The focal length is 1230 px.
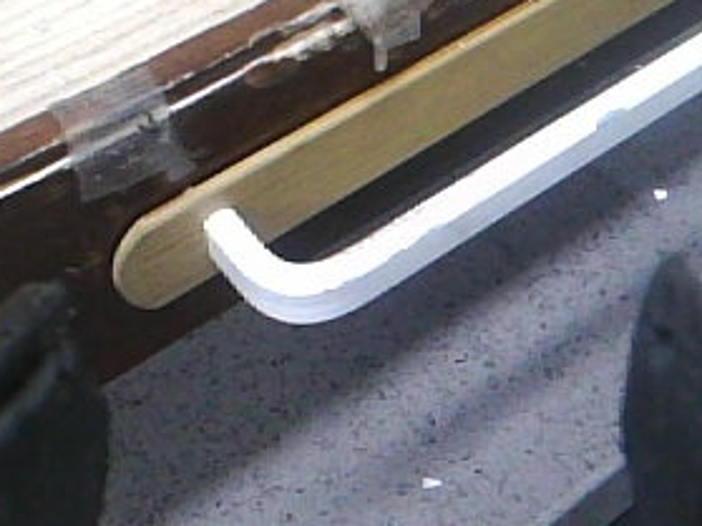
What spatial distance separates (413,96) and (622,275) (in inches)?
7.07

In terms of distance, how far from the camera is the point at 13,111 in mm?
324

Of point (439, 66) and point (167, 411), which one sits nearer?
point (439, 66)

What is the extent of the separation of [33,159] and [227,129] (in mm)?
38

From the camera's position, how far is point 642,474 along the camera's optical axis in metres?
0.115

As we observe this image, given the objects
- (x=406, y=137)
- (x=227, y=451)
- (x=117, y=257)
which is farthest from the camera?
(x=227, y=451)

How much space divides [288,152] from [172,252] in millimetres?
31

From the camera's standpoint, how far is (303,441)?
394 mm

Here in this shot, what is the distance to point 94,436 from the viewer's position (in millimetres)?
114

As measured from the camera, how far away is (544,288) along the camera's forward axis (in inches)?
16.52

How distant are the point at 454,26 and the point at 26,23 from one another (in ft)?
0.463

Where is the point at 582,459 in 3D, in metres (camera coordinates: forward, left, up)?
(0.383, -0.070, -0.058)

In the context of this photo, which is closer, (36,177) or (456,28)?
(36,177)

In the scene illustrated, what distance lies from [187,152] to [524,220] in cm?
22.2

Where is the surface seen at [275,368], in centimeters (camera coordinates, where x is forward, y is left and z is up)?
(41.0, 2.5, -3.4)

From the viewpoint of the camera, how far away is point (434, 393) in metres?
0.400

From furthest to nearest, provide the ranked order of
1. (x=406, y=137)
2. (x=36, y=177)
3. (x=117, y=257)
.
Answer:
1. (x=406, y=137)
2. (x=117, y=257)
3. (x=36, y=177)

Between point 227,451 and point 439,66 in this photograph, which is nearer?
point 439,66

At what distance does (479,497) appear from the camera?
0.378 m

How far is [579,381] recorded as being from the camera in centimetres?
39.8

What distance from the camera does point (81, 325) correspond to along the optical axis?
0.256 metres

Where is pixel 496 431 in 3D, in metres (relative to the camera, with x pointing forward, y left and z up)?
(0.390, -0.045, -0.051)
